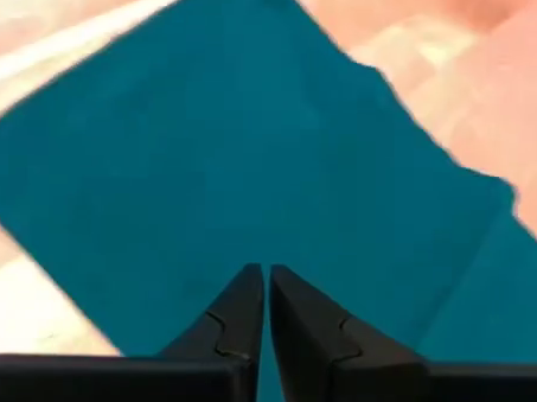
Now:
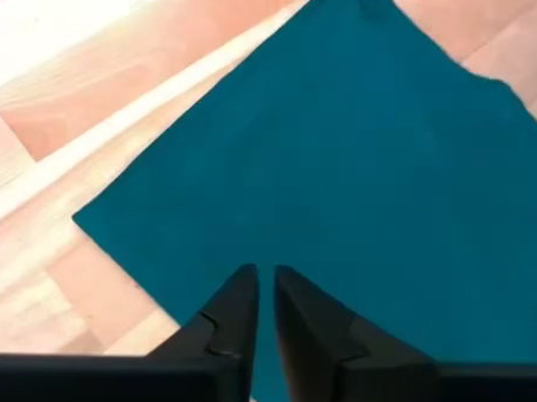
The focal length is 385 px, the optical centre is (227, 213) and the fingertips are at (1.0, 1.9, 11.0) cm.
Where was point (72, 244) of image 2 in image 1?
out of view
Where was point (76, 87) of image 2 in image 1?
out of view
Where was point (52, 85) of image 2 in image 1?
out of view
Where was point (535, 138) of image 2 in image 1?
[405, 125]
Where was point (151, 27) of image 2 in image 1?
out of view
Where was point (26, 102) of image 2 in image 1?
out of view
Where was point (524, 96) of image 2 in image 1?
[398, 87]
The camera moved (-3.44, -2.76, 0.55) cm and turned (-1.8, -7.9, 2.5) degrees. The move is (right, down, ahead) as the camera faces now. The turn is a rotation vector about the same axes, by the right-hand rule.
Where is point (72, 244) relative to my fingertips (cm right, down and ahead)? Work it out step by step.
Same point in image 1: out of view, so can't triangulate
Estimated depth ≈ 18.0 cm
Right of the camera = (x - centre x) · depth / focal length = (72 - 227) · 18.0 / 385 = -7.2 cm
Down from the camera = (y - centre y) · depth / focal length = (244 - 213) · 18.0 / 385 = 1.4 cm
Offset = (right, down, depth) - fingertips = (-7.2, 1.4, 18.0) - (1.0, 1.9, 11.0) = (-8.2, -0.5, 7.0) cm
Between the fingers? no
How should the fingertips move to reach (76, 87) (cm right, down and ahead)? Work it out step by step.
Same point in image 1: out of view, so can't triangulate
Estimated depth ≈ 19.9 cm
Right of the camera = (x - centre x) · depth / focal length = (76 - 227) · 19.9 / 385 = -7.8 cm
Down from the camera = (y - centre y) · depth / focal length = (87 - 213) · 19.9 / 385 = -6.5 cm
Offset = (right, down, depth) - fingertips = (-7.8, -6.5, 19.9) - (1.0, 1.9, 11.0) = (-8.8, -8.4, 8.9) cm
Between the fingers? no
